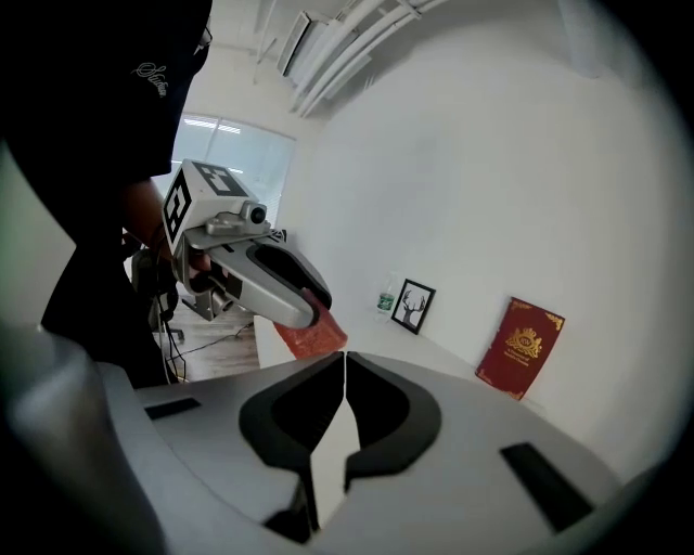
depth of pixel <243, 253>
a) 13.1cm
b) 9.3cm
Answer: a
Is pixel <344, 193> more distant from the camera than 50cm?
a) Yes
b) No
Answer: a
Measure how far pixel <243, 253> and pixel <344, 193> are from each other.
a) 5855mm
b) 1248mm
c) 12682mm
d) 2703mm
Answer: b
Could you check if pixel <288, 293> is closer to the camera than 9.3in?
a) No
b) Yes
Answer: b
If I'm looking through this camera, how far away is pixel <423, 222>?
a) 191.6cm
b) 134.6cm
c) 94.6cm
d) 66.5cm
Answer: d
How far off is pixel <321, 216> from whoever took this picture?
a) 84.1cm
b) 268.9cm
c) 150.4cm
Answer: c
